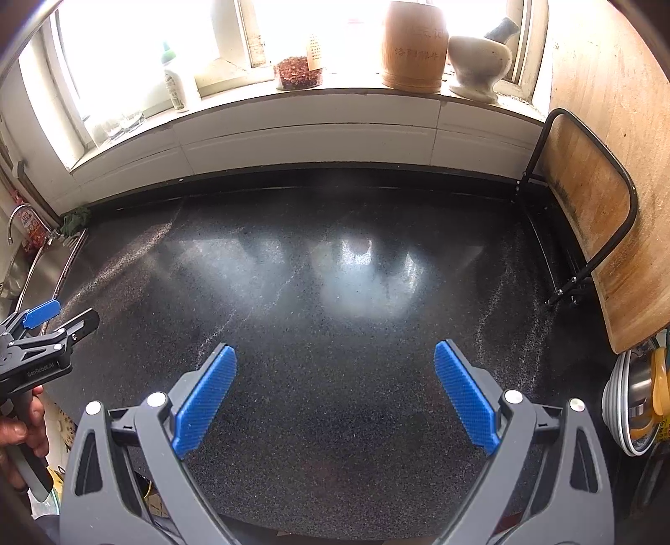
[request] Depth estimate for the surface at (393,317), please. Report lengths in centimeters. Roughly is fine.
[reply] 30cm
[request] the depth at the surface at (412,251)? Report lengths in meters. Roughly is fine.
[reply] 0.35m
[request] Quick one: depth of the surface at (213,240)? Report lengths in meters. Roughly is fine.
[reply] 0.39m
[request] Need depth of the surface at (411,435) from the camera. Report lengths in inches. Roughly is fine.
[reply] 9in
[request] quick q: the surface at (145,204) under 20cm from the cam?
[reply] no
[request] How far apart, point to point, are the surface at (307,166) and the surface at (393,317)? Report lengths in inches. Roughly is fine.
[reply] 11in
